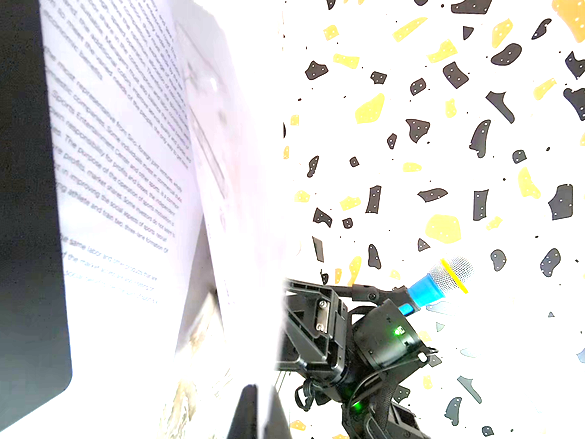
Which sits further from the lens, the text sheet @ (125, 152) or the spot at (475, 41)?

The spot at (475, 41).

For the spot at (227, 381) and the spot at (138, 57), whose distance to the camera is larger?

The spot at (227, 381).

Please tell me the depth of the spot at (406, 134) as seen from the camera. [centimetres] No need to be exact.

Approx. 57 cm.

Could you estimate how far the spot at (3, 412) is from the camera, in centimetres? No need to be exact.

Approx. 9 cm.

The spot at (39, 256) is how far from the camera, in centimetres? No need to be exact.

Approx. 10 cm.

